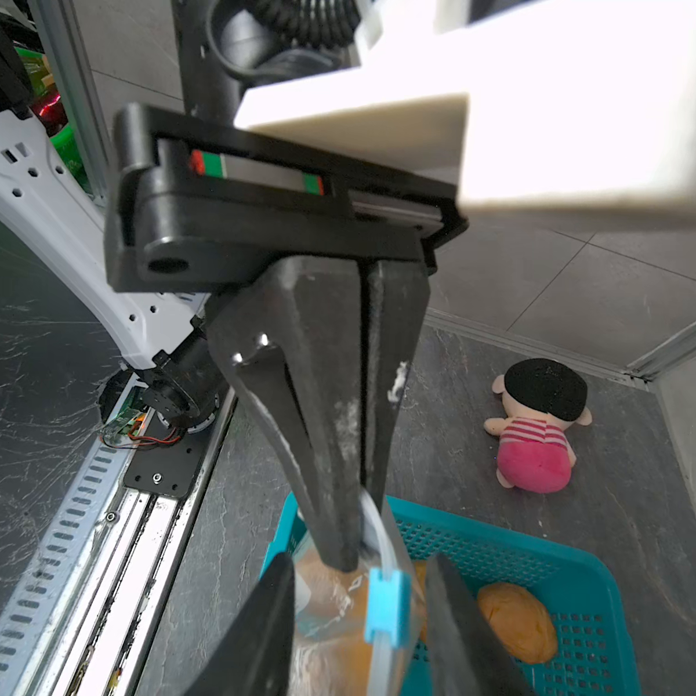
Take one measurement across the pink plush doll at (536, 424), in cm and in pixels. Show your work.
Physical size ≈ 17.3 cm
Opposite edges: (523, 488), (551, 360)
Size in pixels = √((551 - 523)² + (488 - 360)²) = 131 px
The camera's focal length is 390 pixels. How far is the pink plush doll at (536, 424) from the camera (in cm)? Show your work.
Depth = focal length · physical size / size in pixels = 390 · 17.3 / 131 = 51.5 cm
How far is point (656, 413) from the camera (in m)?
0.682
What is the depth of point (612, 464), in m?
0.605
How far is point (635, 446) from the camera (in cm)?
63.4
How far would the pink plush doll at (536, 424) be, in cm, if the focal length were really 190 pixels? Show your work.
Depth = focal length · physical size / size in pixels = 190 · 17.3 / 131 = 25.1 cm
